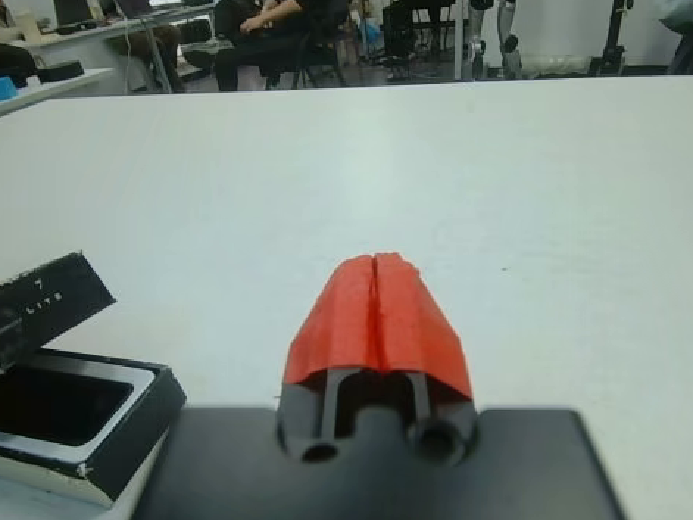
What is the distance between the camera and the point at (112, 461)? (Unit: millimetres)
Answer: Around 155 millimetres.
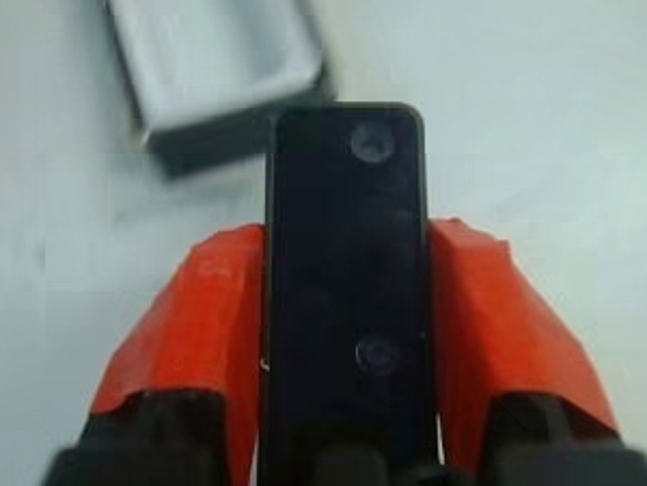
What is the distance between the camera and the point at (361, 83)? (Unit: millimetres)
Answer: Around 180 millimetres.
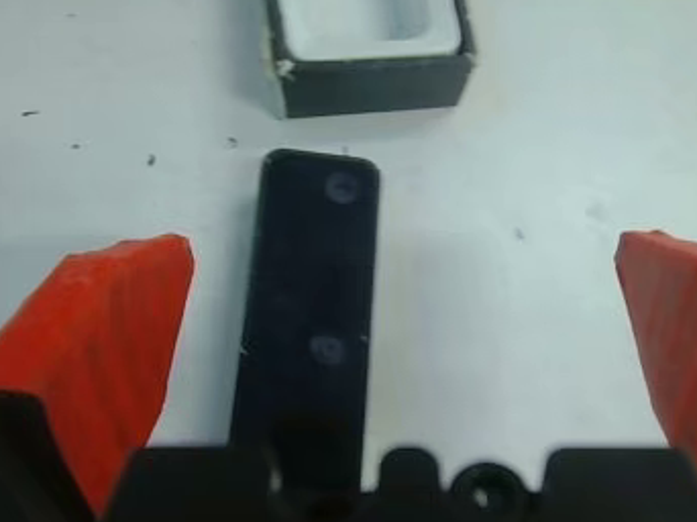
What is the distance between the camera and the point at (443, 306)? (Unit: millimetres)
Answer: Around 152 millimetres.
